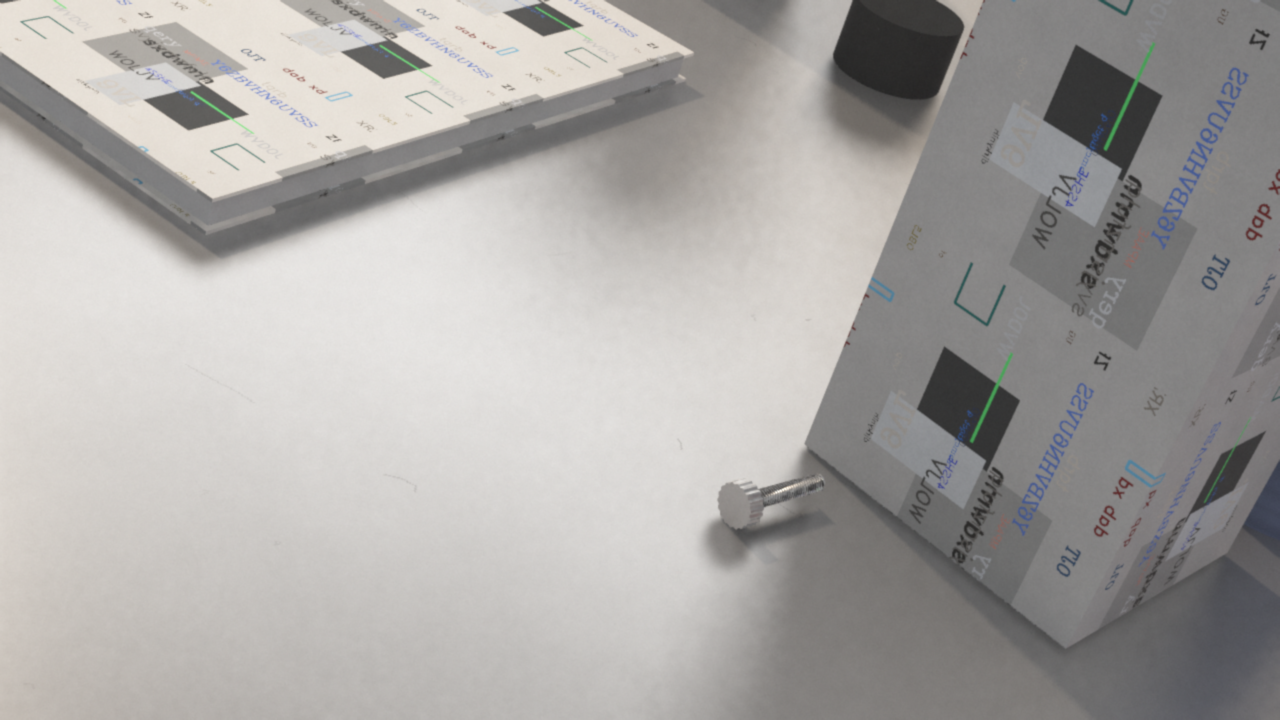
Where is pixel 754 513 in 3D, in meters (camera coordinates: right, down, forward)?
(0.023, 0.030, 0.395)

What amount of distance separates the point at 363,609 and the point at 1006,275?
0.139 meters

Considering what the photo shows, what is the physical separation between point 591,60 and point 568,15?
1.09 inches

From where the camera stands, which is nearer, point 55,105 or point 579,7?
point 55,105

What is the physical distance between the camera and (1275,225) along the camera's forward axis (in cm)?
34.7

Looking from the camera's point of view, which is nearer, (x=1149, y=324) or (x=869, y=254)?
(x=1149, y=324)

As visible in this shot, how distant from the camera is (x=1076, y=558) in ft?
1.279

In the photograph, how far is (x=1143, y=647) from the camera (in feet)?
1.331

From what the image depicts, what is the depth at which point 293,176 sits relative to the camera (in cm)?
44.9

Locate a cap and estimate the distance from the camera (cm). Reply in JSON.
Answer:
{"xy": [899, 45], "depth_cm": 60.4}

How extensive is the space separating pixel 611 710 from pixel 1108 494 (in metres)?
0.107

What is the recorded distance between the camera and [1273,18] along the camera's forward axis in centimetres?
33.9

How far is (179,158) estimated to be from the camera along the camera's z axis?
1.443ft

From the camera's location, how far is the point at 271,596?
34.4cm

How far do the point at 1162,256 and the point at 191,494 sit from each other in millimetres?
181

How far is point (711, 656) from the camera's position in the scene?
0.364 meters

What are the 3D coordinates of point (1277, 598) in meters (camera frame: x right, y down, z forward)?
(0.139, 0.052, 0.436)

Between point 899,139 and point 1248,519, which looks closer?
point 1248,519
